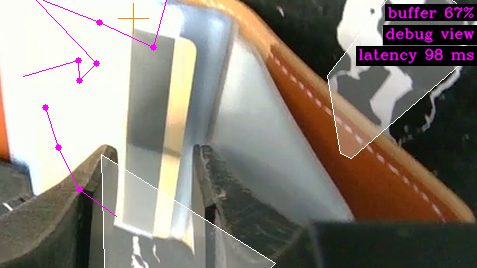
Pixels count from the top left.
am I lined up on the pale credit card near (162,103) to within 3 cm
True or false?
true
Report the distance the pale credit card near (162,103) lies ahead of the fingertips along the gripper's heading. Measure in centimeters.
0.8 cm
